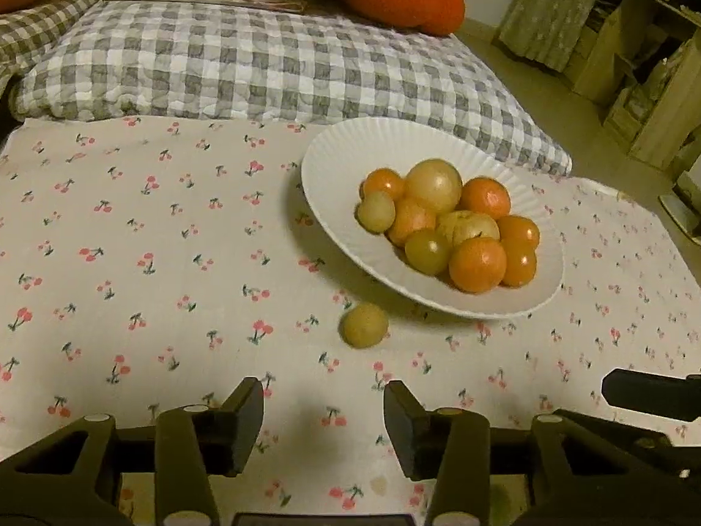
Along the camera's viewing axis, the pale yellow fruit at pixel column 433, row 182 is 12.8 inches out.
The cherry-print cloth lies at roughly 11.0 inches from the camera.
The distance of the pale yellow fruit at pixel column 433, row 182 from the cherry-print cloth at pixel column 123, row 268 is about 8.9 inches.
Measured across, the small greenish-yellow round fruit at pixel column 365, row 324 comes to 1.1 inches.
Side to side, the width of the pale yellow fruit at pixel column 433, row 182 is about 1.7 inches.
